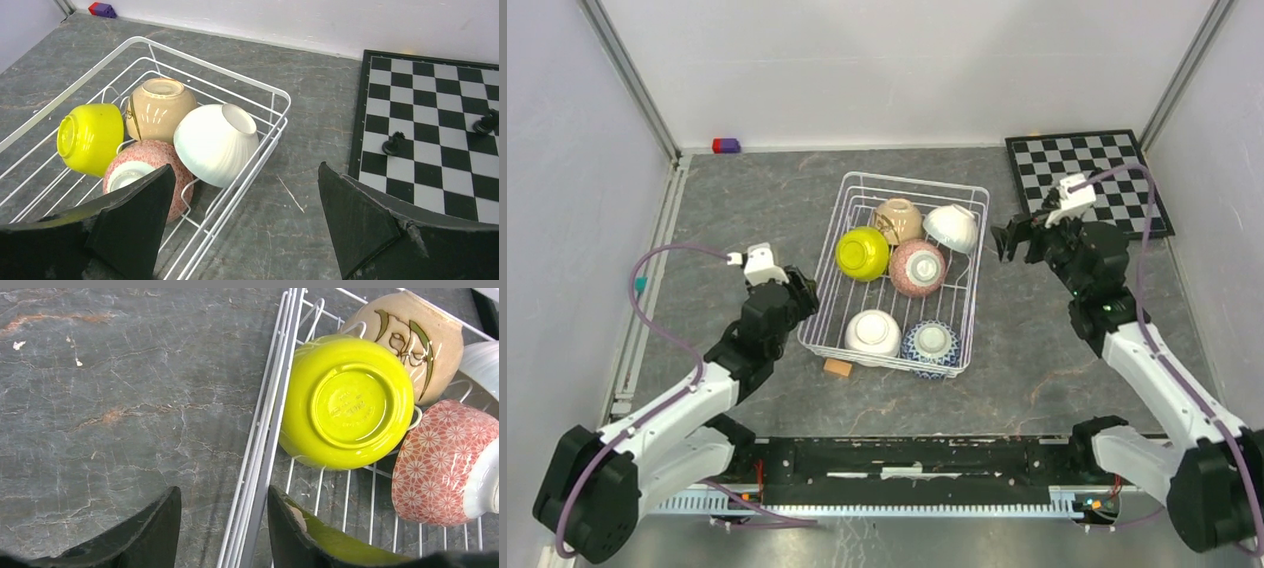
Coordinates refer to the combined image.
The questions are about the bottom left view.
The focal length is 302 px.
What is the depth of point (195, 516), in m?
0.252
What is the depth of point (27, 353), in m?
0.248
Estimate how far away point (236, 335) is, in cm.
32.2
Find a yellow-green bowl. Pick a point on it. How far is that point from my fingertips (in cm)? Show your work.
Where the fingertips would meet: pixel (223, 493), depth ≈ 14.9 cm
Yellow-green bowl: pixel (348, 403), depth ≈ 20.7 cm
Forward = object depth − fingertip depth = 20.7 − 14.9 = 5.8 cm
Right of the fingertips ≈ 8.6 cm
Down from the fingertips ≈ -5.5 cm
Straight-line distance = √(forward² + right² + down²) = √(5.8² + 8.6² + (-5.5)²) = 11.7 cm
